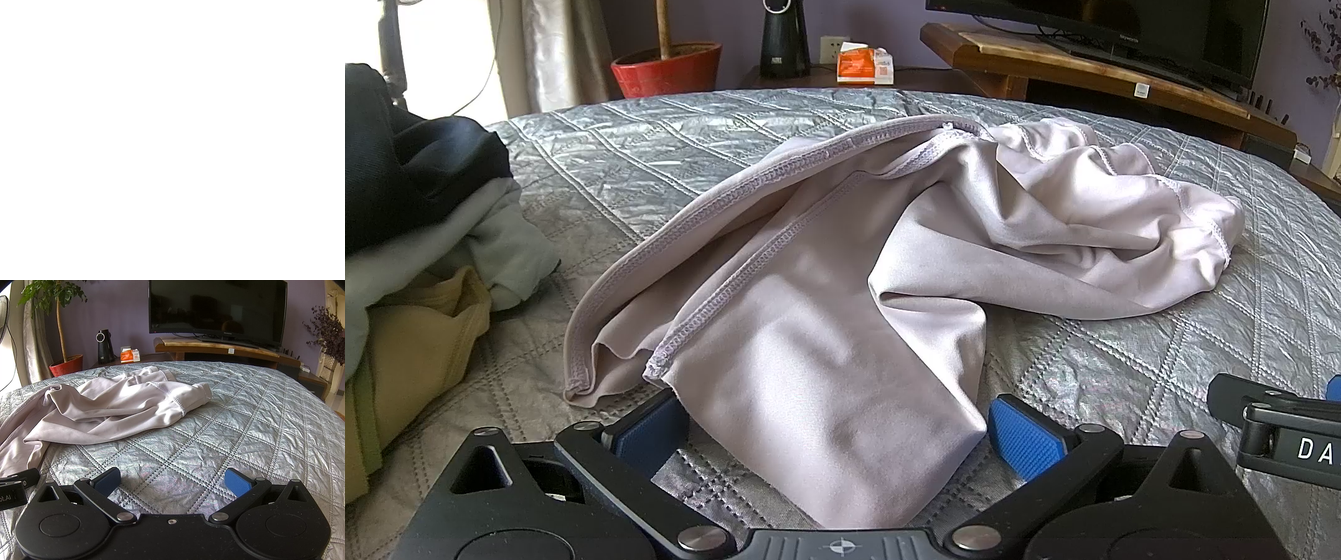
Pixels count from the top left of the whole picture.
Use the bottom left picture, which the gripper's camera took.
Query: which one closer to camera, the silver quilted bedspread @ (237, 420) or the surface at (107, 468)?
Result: the surface at (107, 468)
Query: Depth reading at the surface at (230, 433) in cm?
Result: 18.6 centimetres
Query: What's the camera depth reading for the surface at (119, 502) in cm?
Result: 10.9 centimetres
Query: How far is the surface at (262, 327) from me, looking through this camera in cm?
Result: 64.3 centimetres
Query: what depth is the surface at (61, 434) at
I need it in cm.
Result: 14.2 centimetres
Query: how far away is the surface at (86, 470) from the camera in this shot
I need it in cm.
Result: 13.2 centimetres
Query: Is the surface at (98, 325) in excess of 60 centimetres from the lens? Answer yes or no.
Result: yes
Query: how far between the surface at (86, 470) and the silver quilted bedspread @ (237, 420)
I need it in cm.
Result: 23.5 centimetres
